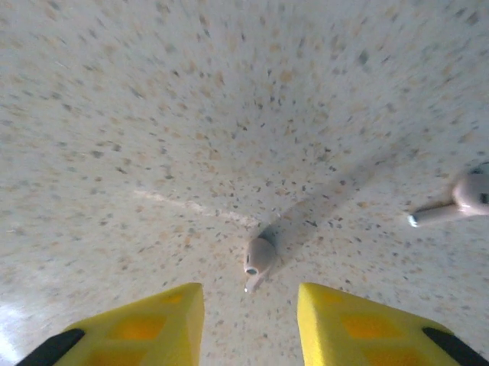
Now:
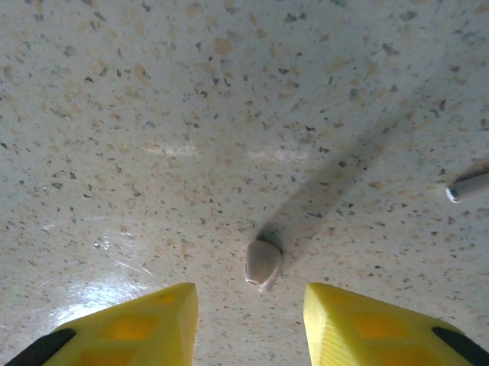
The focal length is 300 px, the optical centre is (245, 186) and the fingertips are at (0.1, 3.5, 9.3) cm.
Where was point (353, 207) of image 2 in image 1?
[341, 221]
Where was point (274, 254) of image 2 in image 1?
[270, 254]
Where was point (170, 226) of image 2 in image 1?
[185, 213]
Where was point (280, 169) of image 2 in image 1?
[295, 178]
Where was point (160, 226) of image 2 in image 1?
[176, 211]
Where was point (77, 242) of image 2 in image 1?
[84, 215]
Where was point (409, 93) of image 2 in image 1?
[397, 139]
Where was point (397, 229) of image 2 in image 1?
[369, 247]
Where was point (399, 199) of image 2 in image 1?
[376, 220]
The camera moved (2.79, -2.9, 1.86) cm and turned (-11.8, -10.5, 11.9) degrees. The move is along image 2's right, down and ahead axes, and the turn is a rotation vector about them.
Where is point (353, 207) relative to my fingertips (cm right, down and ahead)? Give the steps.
Match in image 1: (341, 221)
Lens distortion: small
Without the rotation = (341, 221) rotated by (11.8, 10.5, -11.9) degrees = (406, 131)
Shift in y = 131 - 207 = -76 px
Pixels from centre = 131 - 186 = -55 px
Depth = (focal length * move down - pixels from centre * move ahead) / shift = (300 * (-2.9) - (-55) * 1.86) / (-76) = (-870 - (-102.3)) / (-76) = -767.7 / (-76) = 10.1 cm
Right of the camera = (x - centre x) * depth / focal length = (353 - 245) * 10.1 / 300 = 3.6 cm
Down from the camera = (y - centre y) * depth / focal length = (207 - 186) * 10.1 / 300 = 0.7 cm
Offset = (right, down, depth) - fingertips = (3.6, 0.7, 10.1) - (0.1, 3.5, 9.3) = (3.5, -2.8, 0.8) cm
Between the fingers? no
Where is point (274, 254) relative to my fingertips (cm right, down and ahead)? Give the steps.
Match in image 1: (270, 254)
Lens distortion: small
Without the rotation = (270, 254) rotated by (11.8, 10.5, -11.9) degrees = (333, 180)
Shift in y = 180 - 254 = -74 px
Pixels from centre = 180 - 186 = -6 px
Depth = (focal length * move down - pixels from centre * move ahead) / shift = (300 * (-2.9) - (-6) * 1.86) / (-74) = (-870 - (-11.16)) / (-74) = -858.84 / (-74) = 11.6 cm
Right of the camera = (x - centre x) * depth / focal length = (274 - 245) * 11.6 / 300 = 1.1 cm
Down from the camera = (y - centre y) * depth / focal length = (254 - 186) * 11.6 / 300 = 2.6 cm
Offset = (right, down, depth) - fingertips = (1.1, 2.6, 11.6) - (0.1, 3.5, 9.3) = (1.0, -0.9, 2.3) cm
Between the fingers? no
